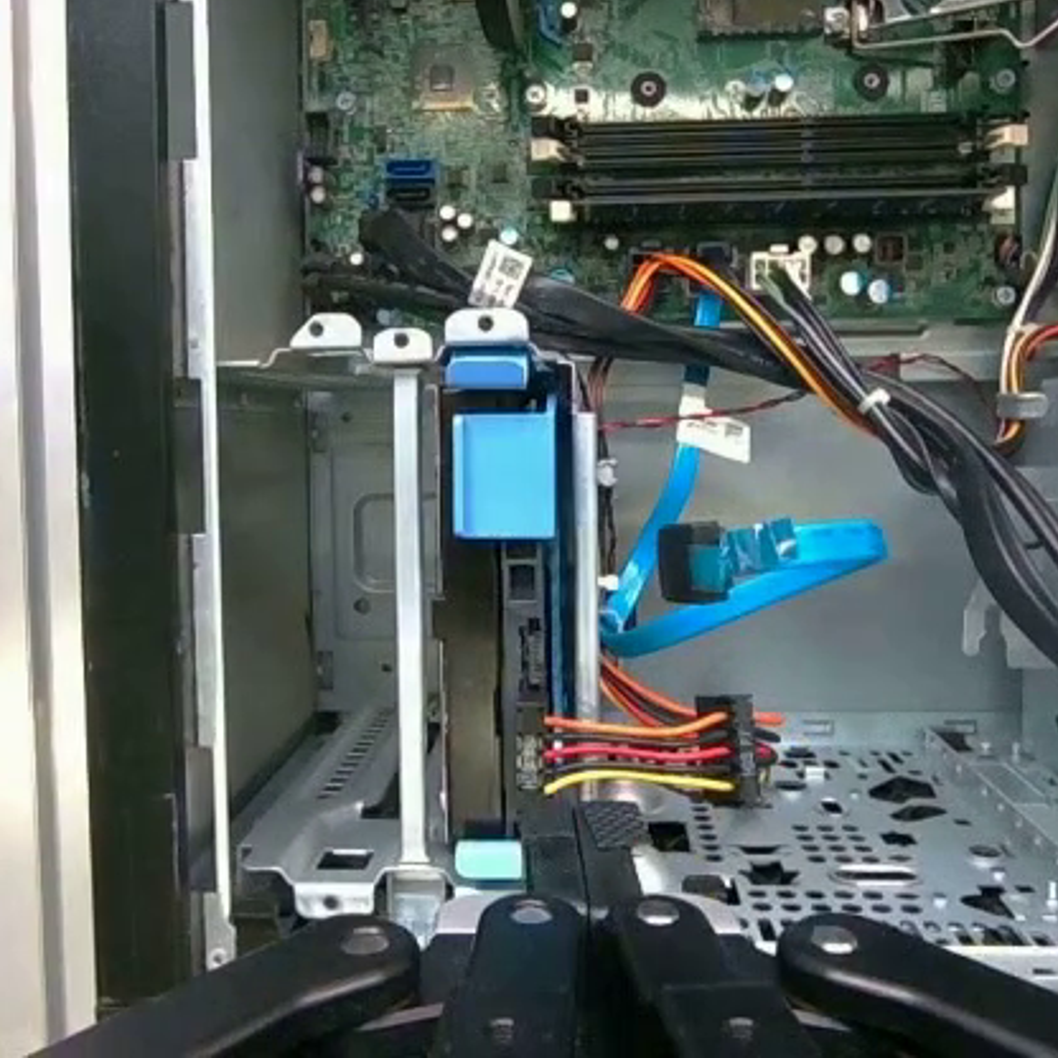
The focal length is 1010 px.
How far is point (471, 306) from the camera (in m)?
0.289
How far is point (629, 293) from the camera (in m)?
0.308
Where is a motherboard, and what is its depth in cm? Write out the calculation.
Pixel: (586, 54)
Opposite edges: (306, 82), (1023, 82)
Span in the image = 1023 - 306 = 717 px
True span ~ 24.3 cm
Depth = focal length * true span / span in the image = 1010 * 24.3 / 717 = 34.2 cm
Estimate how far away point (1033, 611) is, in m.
0.238
